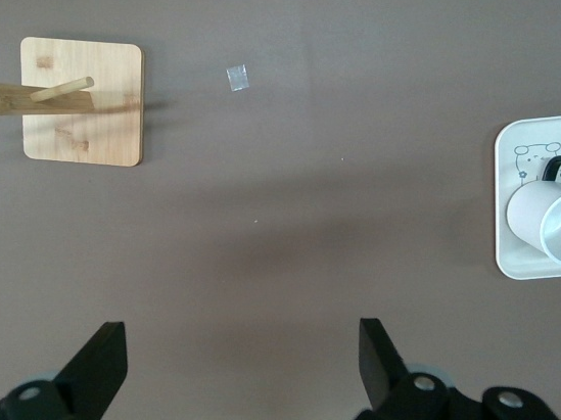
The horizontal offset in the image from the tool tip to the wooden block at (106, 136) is 21.1 centimeters left.
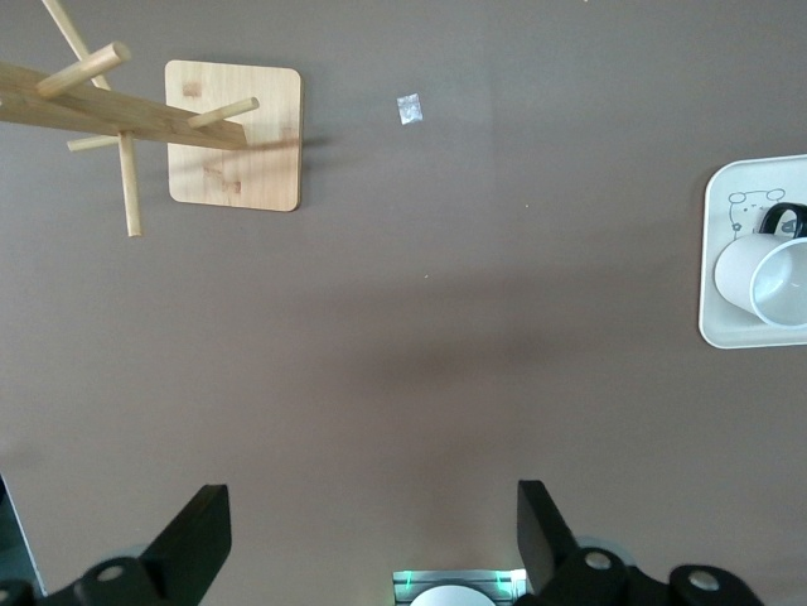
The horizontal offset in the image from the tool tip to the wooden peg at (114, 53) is 14.0 centimeters left.
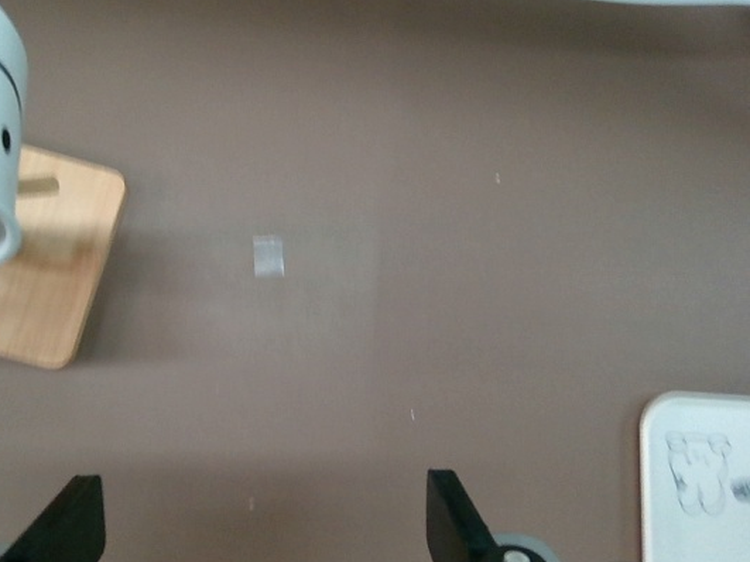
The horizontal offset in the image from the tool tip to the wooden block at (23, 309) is 20.4 centimeters left.
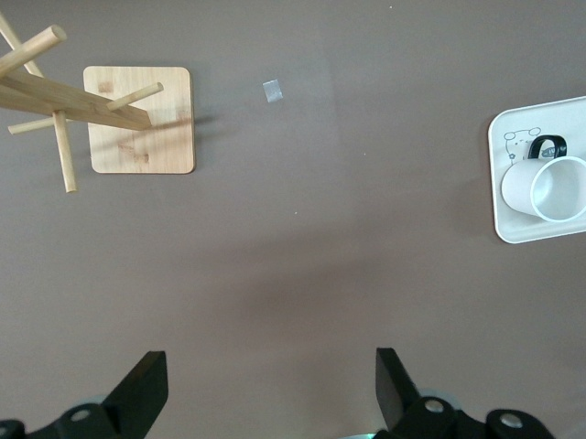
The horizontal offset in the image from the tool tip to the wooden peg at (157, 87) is 14.3 centimeters left.
